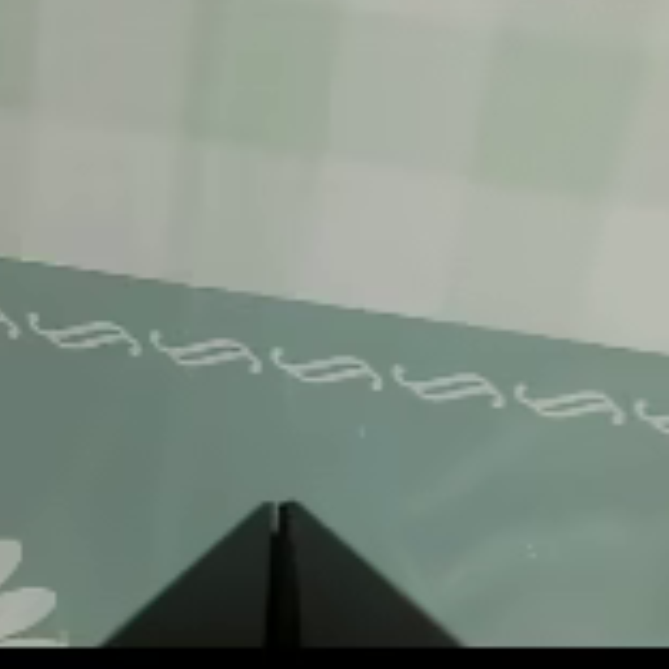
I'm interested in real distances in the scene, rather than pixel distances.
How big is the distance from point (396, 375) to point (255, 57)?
99 mm

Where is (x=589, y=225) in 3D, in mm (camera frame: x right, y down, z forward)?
(72, -31, 283)

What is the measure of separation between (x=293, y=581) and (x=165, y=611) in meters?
0.028

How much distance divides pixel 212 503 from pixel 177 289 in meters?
0.068

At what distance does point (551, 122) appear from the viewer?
0.275 m

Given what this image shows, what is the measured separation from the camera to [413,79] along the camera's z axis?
272 mm

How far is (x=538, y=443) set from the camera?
298 mm

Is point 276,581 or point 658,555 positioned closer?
point 276,581

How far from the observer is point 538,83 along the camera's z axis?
27.3cm

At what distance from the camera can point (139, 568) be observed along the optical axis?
30.4 centimetres

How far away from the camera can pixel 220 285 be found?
0.927ft

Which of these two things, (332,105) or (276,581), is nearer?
(276,581)

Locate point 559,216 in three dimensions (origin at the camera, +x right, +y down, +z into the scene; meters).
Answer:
(0.063, -0.033, 0.282)

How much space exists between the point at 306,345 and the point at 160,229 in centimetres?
5.4

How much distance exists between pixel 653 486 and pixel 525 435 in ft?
0.140

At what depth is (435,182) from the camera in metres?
0.278

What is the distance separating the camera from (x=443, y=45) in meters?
0.270

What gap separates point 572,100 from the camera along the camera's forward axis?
27.5 cm

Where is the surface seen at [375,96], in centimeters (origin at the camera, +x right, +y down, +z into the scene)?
(1.1, -6.6, 27.3)

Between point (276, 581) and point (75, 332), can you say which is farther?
point (75, 332)

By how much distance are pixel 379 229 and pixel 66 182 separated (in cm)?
8.9
